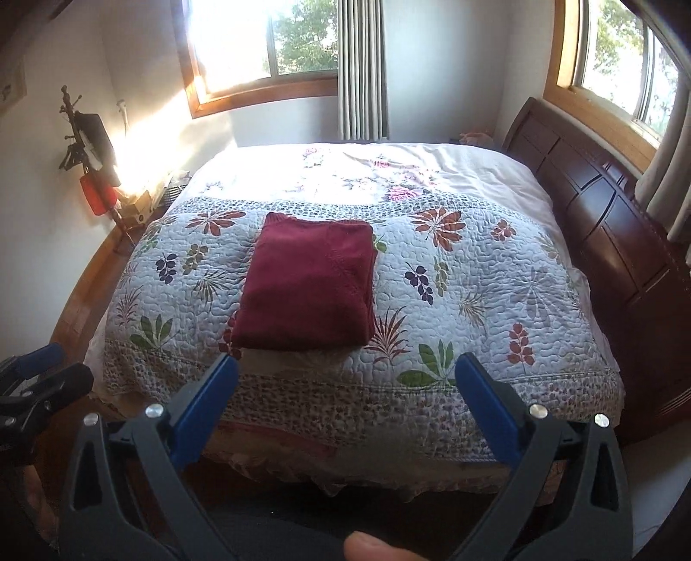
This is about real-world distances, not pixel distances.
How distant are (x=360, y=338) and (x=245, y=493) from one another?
929 mm

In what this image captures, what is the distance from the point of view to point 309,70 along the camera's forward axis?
1.664 meters

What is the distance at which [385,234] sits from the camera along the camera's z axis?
59.2 centimetres

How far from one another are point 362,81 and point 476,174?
3.804 ft

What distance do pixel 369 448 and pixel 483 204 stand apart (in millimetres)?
717

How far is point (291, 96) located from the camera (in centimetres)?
178.5

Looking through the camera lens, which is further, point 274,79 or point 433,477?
point 274,79

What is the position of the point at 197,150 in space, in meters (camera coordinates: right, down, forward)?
(-1.492, -1.326, 2.087)

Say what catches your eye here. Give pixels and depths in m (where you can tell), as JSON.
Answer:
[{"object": "wood-framed window", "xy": [259, 43]}, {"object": "bed", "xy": [432, 420], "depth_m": 0.428}, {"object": "headboard", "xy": [605, 225]}, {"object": "curtain", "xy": [363, 69], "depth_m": 1.444}]

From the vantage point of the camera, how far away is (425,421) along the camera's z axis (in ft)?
1.404

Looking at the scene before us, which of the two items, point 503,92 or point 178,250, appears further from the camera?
point 503,92

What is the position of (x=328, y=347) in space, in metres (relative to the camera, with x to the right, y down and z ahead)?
(-0.030, 0.103, 0.420)

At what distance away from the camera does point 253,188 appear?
1203 mm

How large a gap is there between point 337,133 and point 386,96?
56.8cm

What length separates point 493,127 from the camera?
1748 millimetres

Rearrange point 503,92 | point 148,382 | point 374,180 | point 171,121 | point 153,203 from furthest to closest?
point 153,203
point 171,121
point 503,92
point 374,180
point 148,382

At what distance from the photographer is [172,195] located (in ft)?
6.910

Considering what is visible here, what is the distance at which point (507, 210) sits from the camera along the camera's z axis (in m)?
0.695
